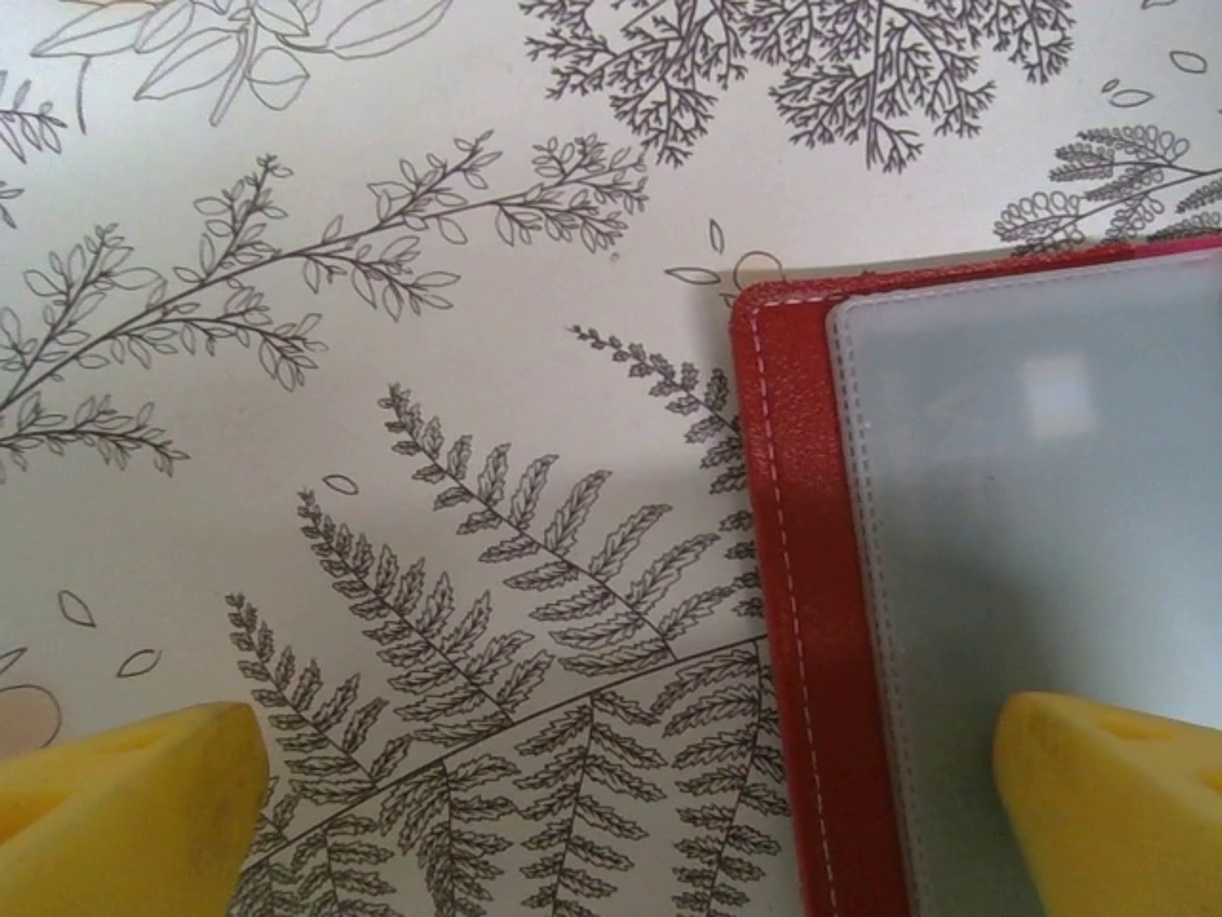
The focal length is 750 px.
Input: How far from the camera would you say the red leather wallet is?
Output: In this image, the depth of the red leather wallet is roughly 9.9 cm.
